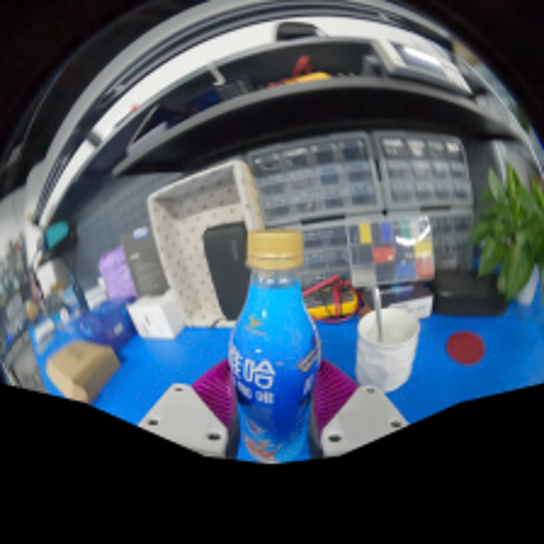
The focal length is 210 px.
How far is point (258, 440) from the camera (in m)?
0.119
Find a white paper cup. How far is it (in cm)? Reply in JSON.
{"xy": [387, 348], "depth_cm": 19.2}
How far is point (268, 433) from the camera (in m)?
0.111
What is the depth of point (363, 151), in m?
0.368
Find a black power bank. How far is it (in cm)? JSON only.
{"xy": [214, 244], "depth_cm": 41.8}
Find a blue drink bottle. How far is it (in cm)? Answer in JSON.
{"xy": [273, 365], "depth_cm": 9.3}
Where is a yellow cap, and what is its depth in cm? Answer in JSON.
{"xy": [275, 248], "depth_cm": 9.4}
